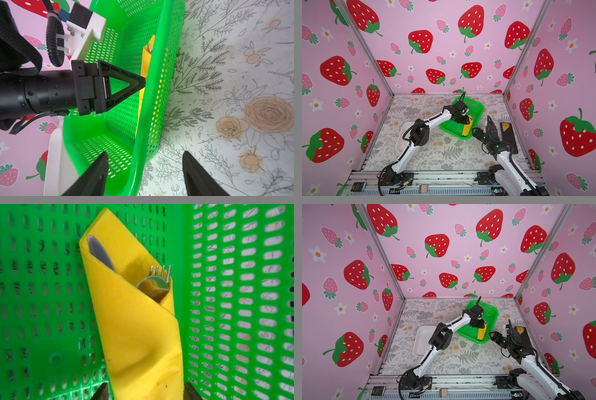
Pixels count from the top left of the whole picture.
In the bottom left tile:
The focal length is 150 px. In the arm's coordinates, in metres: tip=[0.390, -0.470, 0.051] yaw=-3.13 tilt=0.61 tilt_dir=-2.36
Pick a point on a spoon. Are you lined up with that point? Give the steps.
Spoon: pixel (153, 281)
Spot straight below the gripper: (142, 386)
Gap right in the image ~ 0.013 m
Gap up in the image ~ 0.066 m
Image right, in the arm's axes = (cos(yaw), sin(yaw)) = (cos(-3.13), sin(-3.13)) = (-1.000, -0.012)
Image up, in the arm's axes = (-sin(yaw), cos(yaw)) = (0.012, -1.000)
Move = gap right * image right + gap up * image up = 0.013 * (-1.000, -0.012) + 0.066 * (0.012, -1.000) = (-0.012, -0.066) m
Target = tip + move = (0.390, -0.470) + (-0.012, -0.066) = (0.378, -0.536) m
Length of the move = sqrt((-0.012)**2 + (-0.066)**2) = 0.067 m
Lined up (within 0.02 m)? 0.067 >= 0.02, so no
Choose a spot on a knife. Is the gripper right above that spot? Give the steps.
Knife: pixel (100, 254)
Spot straight below the gripper: (142, 386)
Gap right in the image ~ -0.024 m
Gap up in the image ~ 0.080 m
Image right, in the arm's axes = (cos(yaw), sin(yaw)) = (cos(-3.13), sin(-3.13)) = (-1.000, -0.012)
Image up, in the arm's axes = (-sin(yaw), cos(yaw)) = (0.012, -1.000)
Move = gap right * image right + gap up * image up = -0.024 * (-1.000, -0.012) + 0.080 * (0.012, -1.000) = (0.025, -0.080) m
Target = tip + move = (0.390, -0.470) + (0.025, -0.080) = (0.415, -0.550) m
Length of the move = sqrt(0.025**2 + (-0.080)**2) = 0.084 m
Lined up (within 0.02 m)? 0.084 >= 0.02, so no
